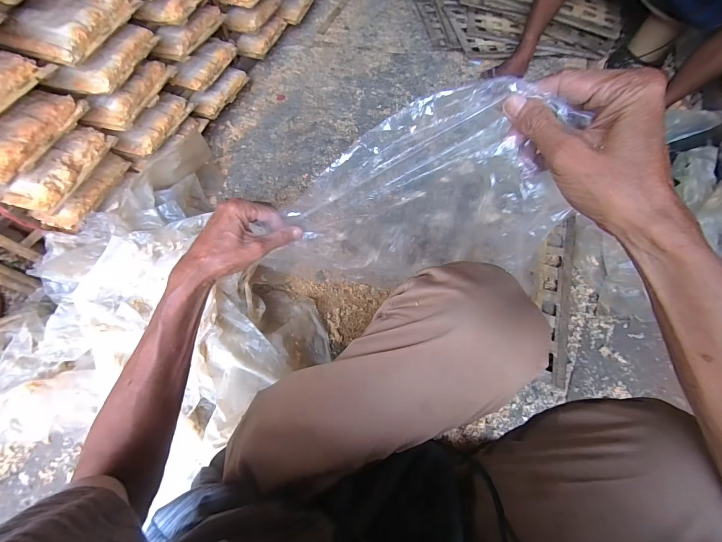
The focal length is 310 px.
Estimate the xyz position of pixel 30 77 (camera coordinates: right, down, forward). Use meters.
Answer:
(-0.577, -0.338, 0.539)

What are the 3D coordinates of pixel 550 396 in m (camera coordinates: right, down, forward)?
(0.440, 0.293, 0.721)

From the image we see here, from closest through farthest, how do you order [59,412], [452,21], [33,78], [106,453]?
[106,453] < [33,78] < [59,412] < [452,21]

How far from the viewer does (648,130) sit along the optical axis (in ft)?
0.649

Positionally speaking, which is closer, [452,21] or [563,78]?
[563,78]

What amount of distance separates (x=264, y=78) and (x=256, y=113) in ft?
0.498

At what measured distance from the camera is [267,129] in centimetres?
103.4

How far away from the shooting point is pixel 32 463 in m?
0.653

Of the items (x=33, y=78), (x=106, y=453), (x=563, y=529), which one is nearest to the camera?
(x=563, y=529)

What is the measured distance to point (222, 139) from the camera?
1016 millimetres

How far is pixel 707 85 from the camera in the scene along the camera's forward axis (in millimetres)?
1057

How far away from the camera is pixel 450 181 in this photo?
0.994ft

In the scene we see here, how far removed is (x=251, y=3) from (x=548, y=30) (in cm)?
108.3

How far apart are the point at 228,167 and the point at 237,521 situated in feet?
2.987

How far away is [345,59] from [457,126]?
1.174 metres

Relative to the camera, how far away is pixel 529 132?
23.7 cm

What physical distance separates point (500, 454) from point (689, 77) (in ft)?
3.895

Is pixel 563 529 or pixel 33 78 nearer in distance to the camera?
pixel 563 529

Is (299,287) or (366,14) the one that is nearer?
(299,287)

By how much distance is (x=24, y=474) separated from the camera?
648mm

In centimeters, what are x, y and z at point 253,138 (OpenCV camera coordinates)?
(-35.4, -43.4, 101.4)

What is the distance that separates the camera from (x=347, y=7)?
1311mm

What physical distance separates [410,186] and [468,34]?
123.4cm
